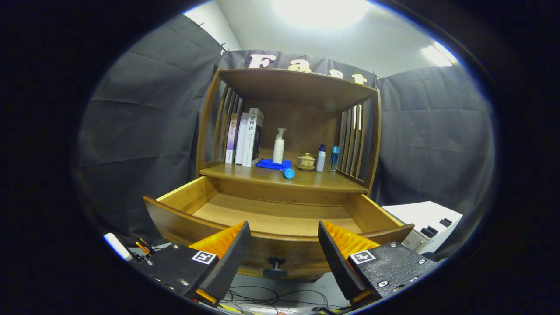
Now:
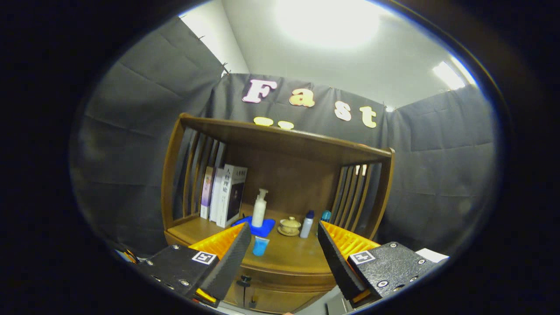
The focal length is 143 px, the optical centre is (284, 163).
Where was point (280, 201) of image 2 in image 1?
[294, 143]
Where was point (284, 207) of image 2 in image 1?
[298, 148]
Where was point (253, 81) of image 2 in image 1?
[252, 55]
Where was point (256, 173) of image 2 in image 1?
[271, 119]
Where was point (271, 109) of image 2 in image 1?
hidden
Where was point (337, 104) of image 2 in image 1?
[331, 71]
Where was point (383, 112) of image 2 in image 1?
[374, 79]
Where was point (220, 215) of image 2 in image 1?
[246, 154]
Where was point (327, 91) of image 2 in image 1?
[321, 61]
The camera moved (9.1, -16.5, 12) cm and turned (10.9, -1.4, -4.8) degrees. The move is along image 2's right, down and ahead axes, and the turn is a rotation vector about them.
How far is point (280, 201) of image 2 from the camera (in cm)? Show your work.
In image 1: (294, 143)
Lens distortion: too large to triangulate
Estimated depth ≈ 61.9 cm
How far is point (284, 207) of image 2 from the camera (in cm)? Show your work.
In image 1: (298, 148)
Lens distortion: too large to triangulate
Estimated depth ≈ 61.7 cm
